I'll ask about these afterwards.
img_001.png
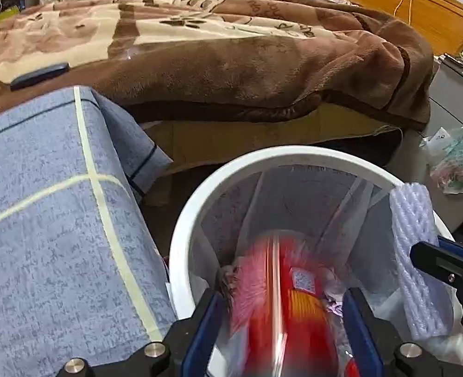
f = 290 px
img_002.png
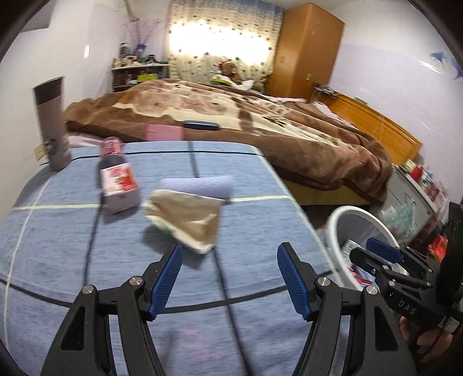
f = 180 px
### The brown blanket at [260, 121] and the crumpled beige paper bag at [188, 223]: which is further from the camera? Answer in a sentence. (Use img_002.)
In terms of distance to the camera, between the brown blanket at [260, 121] and the crumpled beige paper bag at [188, 223] the larger belongs to the brown blanket.

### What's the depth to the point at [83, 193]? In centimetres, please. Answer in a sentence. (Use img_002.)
The estimated depth of the point at [83, 193] from the camera is 22.3 cm.

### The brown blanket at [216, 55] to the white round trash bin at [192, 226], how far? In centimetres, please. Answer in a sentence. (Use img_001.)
A straight line from the brown blanket at [216, 55] to the white round trash bin at [192, 226] would be 45.9 cm long.

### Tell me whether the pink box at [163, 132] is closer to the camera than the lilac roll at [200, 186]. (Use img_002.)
no

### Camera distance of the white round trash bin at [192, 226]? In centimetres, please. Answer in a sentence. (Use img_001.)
The distance between the lens and the white round trash bin at [192, 226] is 19.0 cm.

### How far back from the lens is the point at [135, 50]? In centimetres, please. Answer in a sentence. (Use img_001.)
From where the picture was taken, the point at [135, 50] is about 54.2 cm away.

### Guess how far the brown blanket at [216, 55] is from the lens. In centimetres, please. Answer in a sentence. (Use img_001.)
The range from the camera to the brown blanket at [216, 55] is 54.0 cm.

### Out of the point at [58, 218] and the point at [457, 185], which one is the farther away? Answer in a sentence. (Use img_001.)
Between the point at [58, 218] and the point at [457, 185], the one lying at greater depth is the point at [457, 185].

